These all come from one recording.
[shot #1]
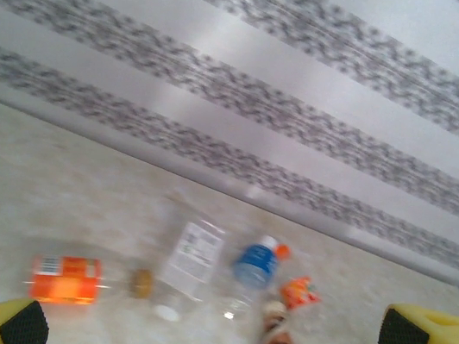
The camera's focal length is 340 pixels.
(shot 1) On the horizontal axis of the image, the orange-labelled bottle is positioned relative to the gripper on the left.
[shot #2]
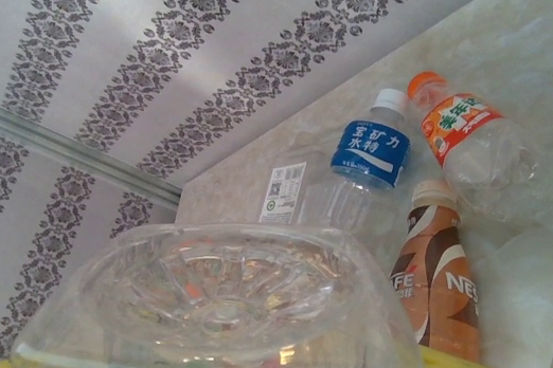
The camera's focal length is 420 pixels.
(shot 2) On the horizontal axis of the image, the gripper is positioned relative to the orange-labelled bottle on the left.
